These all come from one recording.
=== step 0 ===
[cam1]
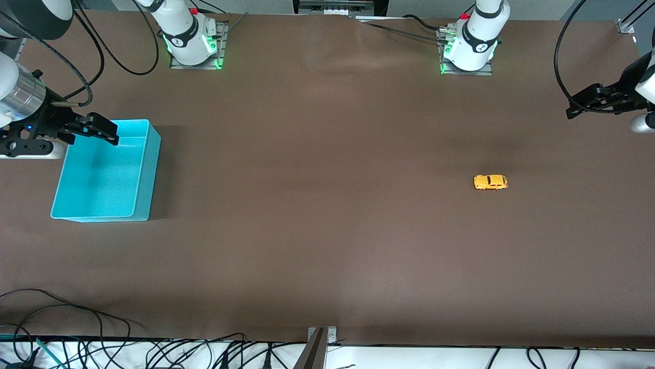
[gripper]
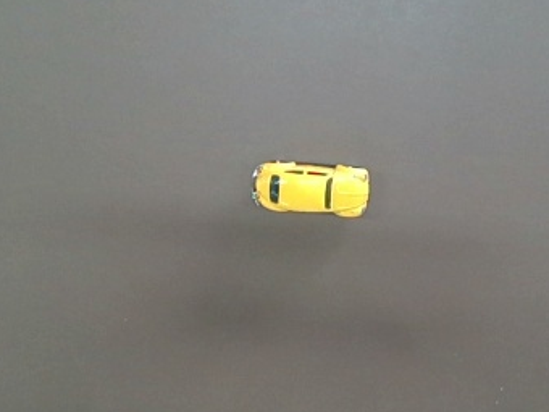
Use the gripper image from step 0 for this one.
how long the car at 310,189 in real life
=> 4.2 in.
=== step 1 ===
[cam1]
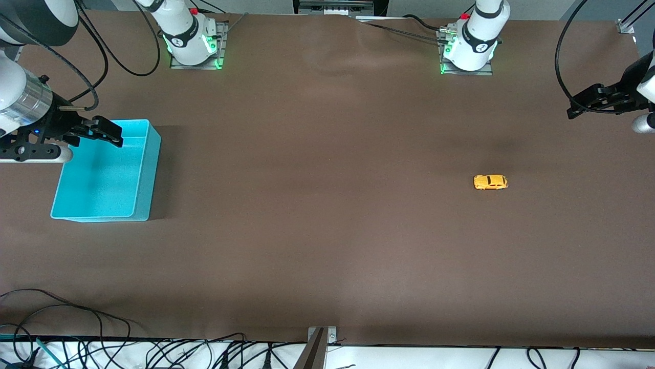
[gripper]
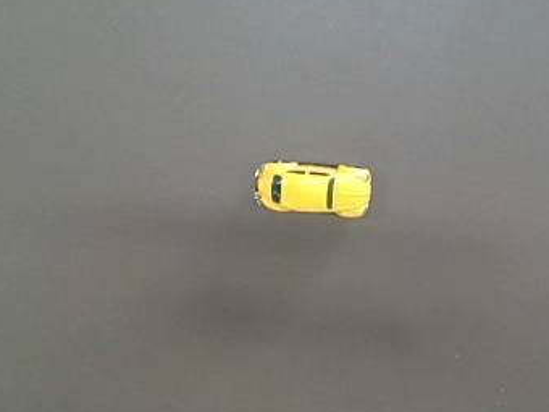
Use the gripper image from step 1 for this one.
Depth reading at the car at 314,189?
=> 22.5 in.
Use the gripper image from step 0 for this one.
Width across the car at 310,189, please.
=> 1.7 in.
